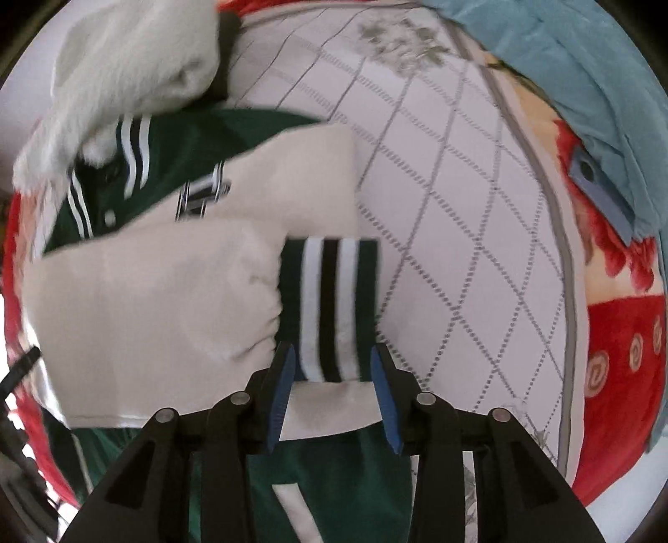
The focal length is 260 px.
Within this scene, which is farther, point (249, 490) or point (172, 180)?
point (172, 180)

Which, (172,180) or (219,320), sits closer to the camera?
(219,320)

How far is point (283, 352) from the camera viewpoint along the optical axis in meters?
0.099

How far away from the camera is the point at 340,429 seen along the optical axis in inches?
5.21

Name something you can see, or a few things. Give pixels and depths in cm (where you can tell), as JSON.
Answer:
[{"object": "blue cloth", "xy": [585, 84]}, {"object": "sleeve", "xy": [159, 301], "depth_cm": 12.1}, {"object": "white quilted cover", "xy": [459, 230]}, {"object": "fluffy white towel", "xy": [125, 71]}]

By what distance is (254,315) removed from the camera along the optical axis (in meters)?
0.126

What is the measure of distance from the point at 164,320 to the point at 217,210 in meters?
0.089

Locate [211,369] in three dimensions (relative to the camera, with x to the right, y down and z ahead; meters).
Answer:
(-0.066, 0.047, 0.122)

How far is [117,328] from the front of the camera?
11.4 centimetres

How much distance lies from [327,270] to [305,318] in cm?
2.8

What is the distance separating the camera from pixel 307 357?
13.6cm

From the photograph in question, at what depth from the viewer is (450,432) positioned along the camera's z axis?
56 millimetres

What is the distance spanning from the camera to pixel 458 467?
0.045 metres

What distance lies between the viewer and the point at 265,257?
0.421 ft

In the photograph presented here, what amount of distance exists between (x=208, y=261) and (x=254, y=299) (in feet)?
0.109

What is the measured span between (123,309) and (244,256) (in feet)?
0.286

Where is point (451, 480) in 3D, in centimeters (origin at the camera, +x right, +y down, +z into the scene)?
(2.7, 4.6, 4.1)
